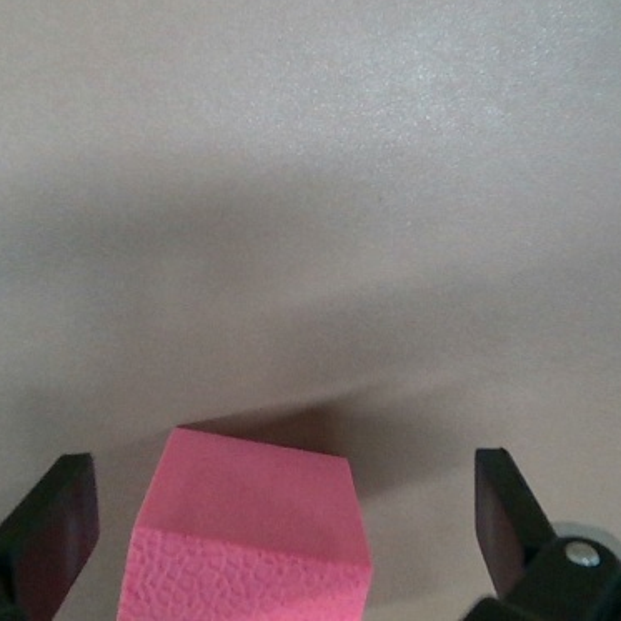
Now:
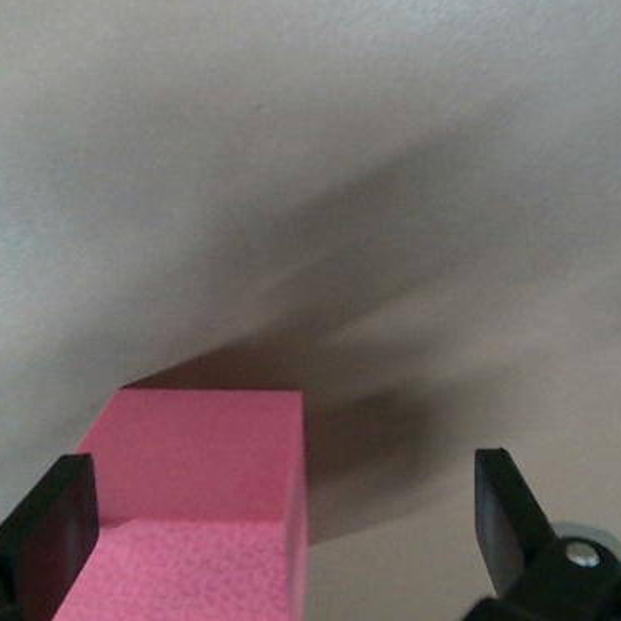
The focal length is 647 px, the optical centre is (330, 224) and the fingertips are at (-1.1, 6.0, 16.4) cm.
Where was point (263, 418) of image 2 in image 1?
[315, 473]
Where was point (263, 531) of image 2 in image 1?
[334, 570]
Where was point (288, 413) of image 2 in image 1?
[339, 473]
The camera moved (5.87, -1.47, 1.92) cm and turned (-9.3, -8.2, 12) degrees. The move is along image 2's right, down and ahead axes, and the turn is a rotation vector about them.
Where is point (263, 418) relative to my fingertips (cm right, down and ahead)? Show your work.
Same point in image 1: (315, 473)
Lens distortion: small
Without the rotation = (315, 473) rotated by (9.3, 8.2, -12) degrees = (446, 350)
Shift in x = 446 - 263 = 183 px
Pixels from centre = 446 - 330 = 116 px
Depth = (focal length × move right - pixels from centre × move ahead) / shift = (647 × 5.87 - 116 × 1.92) / 183 = (3797.89 - 222.72) / 183 = 3575.17 / 183 = 19.5 cm
Right of the camera = (x - centre x) × depth / focal length = (263 - 330) × 19.5 / 647 = -2.0 cm
Down from the camera = (y - centre y) × depth / focal length = (418 - 224) × 19.5 / 647 = 5.8 cm
Offset = (right, down, depth) - fingertips = (-2.0, 5.8, 19.5) - (-1.1, 6.0, 16.4) = (-0.9, -0.2, 3.1) cm
Between the fingers? no
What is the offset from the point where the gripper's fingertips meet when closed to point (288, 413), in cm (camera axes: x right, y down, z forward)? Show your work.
Same point in image 1: (339, 473)
Lens distortion: small
Without the rotation = (339, 473) rotated by (9.3, 8.2, -12) degrees = (469, 346)
Shift in x = 469 - 288 = 181 px
Pixels from centre = 469 - 330 = 139 px
Depth = (focal length × move right - pixels from centre × move ahead) / shift = (647 × 5.87 - 139 × 1.92) / 181 = (3797.89 - 266.88) / 181 = 3531.01 / 181 = 19.5 cm
Right of the camera = (x - centre x) × depth / focal length = (288 - 330) × 19.5 / 647 = -1.3 cm
Down from the camera = (y - centre y) × depth / focal length = (413 - 224) × 19.5 / 647 = 5.7 cm
Offset = (right, down, depth) - fingertips = (-1.3, 5.7, 19.5) - (-1.1, 6.0, 16.4) = (-0.2, -0.3, 3.1) cm
Between the fingers? no
